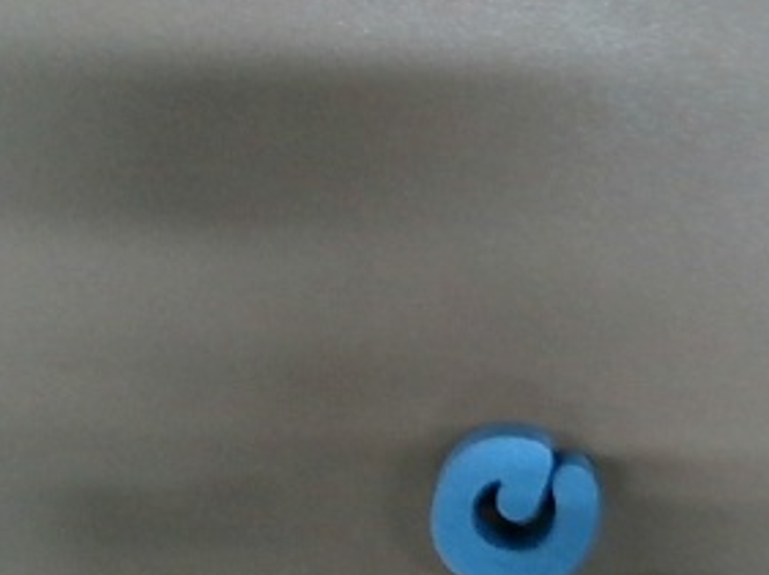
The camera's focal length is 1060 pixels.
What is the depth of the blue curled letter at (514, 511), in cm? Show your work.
True span ≈ 3.2 cm
Edges: (441, 475), (588, 549)
Apparent span = √((588 - 441)² + (549 - 475)²) = 165 px
Distance = focal length × true span / apparent span = 1060 × 3.2 / 165 = 20.6 cm
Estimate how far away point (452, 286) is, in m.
0.20
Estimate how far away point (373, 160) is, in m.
0.20
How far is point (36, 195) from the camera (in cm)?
19.6
